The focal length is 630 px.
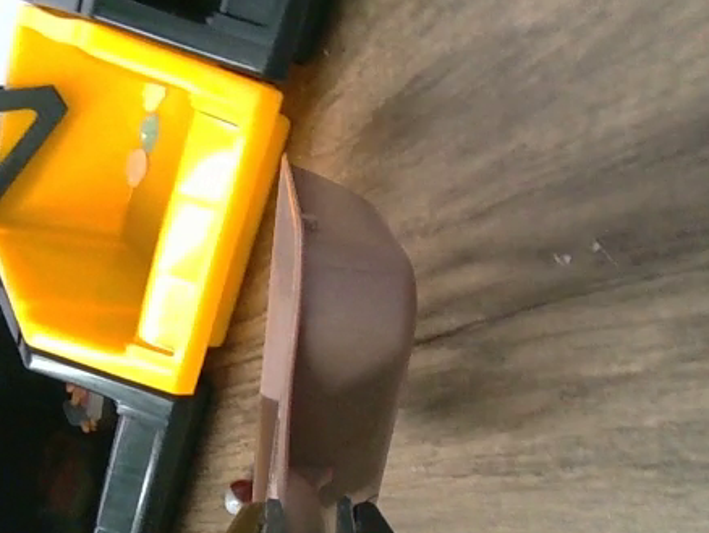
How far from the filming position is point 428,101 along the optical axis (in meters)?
0.201

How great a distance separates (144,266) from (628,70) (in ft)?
0.786

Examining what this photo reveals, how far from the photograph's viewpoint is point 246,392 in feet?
0.854

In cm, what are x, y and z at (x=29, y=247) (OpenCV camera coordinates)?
(-15.9, -1.0, 29.8)

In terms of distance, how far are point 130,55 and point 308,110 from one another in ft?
0.231

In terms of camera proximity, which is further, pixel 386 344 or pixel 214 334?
pixel 214 334

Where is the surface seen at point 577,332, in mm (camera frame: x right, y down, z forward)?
(53, 16, 155)

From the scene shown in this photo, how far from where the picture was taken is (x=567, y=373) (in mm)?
156

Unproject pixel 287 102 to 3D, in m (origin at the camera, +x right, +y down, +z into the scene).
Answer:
(-0.028, -0.066, 0.260)

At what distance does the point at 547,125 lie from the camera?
16.9cm

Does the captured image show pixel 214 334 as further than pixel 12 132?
No

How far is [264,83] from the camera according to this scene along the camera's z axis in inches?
8.43

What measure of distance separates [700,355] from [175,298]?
0.561ft

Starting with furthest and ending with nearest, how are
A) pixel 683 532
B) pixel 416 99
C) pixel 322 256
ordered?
pixel 416 99
pixel 683 532
pixel 322 256

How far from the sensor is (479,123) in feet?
0.607

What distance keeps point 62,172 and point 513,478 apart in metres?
0.276

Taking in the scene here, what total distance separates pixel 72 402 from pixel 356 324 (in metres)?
0.332

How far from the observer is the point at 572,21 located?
0.167m

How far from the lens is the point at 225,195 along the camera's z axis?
224mm

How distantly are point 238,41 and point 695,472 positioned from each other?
17.0 cm

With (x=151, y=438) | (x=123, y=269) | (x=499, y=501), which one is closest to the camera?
(x=499, y=501)

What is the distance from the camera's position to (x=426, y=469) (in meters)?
0.185

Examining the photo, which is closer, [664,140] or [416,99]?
[664,140]
